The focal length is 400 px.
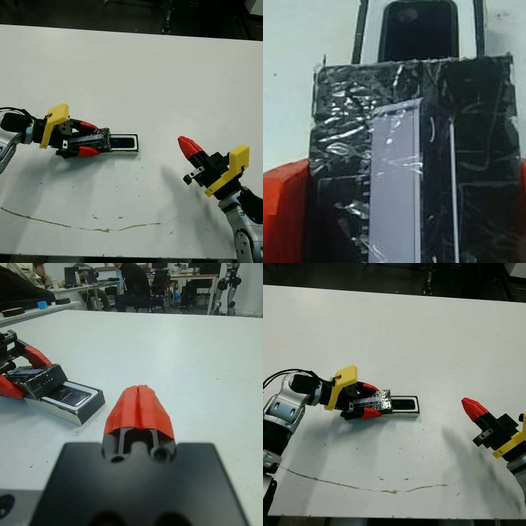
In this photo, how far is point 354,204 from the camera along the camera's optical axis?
0.109m

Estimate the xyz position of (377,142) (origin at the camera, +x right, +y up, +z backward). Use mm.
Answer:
(-5, -3, -118)

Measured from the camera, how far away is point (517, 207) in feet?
0.338

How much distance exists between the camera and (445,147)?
114 mm

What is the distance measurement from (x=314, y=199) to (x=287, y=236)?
0.018 meters

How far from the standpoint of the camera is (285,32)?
0.233 meters

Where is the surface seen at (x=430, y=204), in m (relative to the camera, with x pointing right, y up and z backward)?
(0.010, -0.019, -0.105)

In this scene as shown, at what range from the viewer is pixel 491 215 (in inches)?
4.04

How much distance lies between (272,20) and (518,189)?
0.185 meters

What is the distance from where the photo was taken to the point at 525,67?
185mm

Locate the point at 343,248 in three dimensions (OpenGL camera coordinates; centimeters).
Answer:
(-1.4, -3.1, -10.4)

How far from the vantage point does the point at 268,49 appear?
0.228 meters

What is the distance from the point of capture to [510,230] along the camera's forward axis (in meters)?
0.100

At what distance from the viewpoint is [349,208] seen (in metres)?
0.109

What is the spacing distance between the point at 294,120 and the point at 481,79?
3.95 inches
